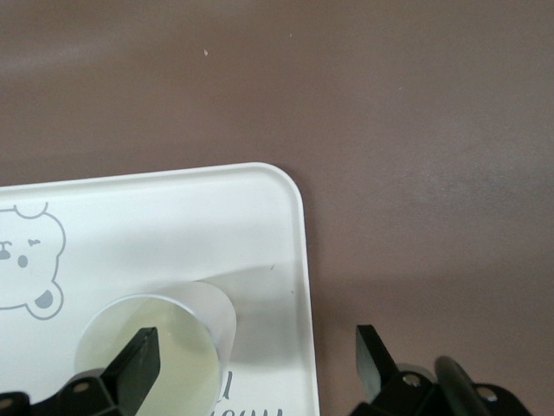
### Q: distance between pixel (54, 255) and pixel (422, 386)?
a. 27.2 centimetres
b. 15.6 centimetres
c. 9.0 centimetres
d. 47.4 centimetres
a.

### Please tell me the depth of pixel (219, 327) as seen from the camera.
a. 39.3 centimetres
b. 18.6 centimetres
b.

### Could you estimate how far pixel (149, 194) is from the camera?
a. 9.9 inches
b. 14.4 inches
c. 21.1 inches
a.

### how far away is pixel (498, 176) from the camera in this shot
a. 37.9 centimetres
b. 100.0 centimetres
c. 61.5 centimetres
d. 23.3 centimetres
d.

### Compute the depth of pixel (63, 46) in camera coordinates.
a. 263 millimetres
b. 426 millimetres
a.

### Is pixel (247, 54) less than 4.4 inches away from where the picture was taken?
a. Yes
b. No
b.

